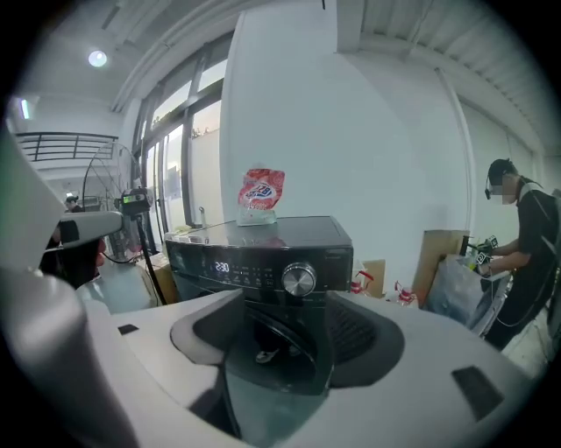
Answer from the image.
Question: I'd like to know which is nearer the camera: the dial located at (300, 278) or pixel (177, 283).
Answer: It looks like the dial located at (300, 278) is nearer.

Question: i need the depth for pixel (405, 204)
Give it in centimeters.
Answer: Roughly 79.2 centimeters from the viewpoint.

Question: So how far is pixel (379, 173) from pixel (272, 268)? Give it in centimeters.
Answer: I get 102.8 centimeters.

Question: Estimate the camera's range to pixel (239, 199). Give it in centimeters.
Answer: Somewhere near 58.6 centimeters.

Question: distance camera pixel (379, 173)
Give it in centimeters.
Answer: Somewhere near 80.9 centimeters.

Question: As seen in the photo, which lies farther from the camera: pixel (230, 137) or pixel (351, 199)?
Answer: Pixel (230, 137) is farther.

